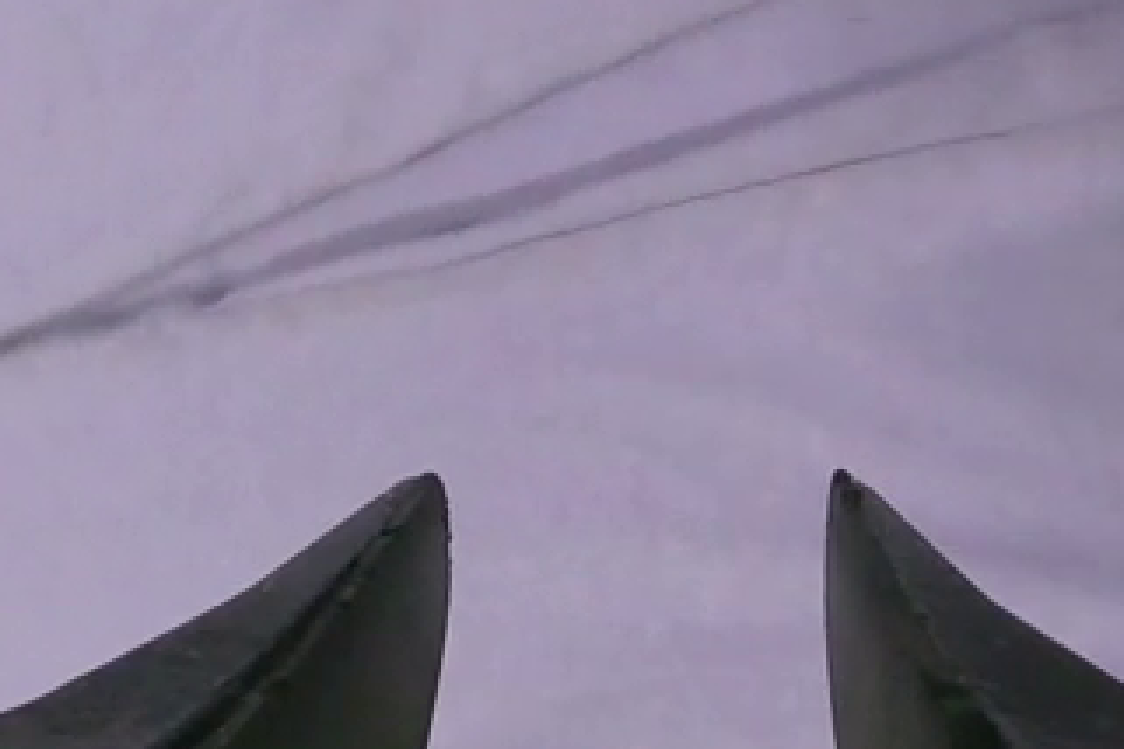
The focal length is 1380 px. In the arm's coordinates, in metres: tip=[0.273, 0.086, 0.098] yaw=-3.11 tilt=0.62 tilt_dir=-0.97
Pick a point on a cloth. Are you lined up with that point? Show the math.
Cloth: pixel (583, 145)
Where the gripper would land if lowered vertically: (844, 282)
Offset right in the picture ≈ -0.046 m
Offset up in the picture ≈ 0.019 m
Picture right, in the arm's axes = (cos(yaw), sin(yaw)) = (cos(-3.11), sin(-3.11)) = (-1.000, -0.032)
Picture up, in the arm's axes = (-sin(yaw), cos(yaw)) = (0.032, -1.000)
Move = offset right × picture right + offset up × picture up = -0.046 × (-1.000, -0.032) + 0.019 × (0.032, -1.000) = (0.047, -0.018) m
Target = tip + move = (0.273, 0.086) + (0.047, -0.018) = (0.320, 0.068) m
Distance to move = √(0.047² + (-0.018)²) = 0.050 m
Lined up (within 0.02 m)? 0.050 ≥ 0.02, so no
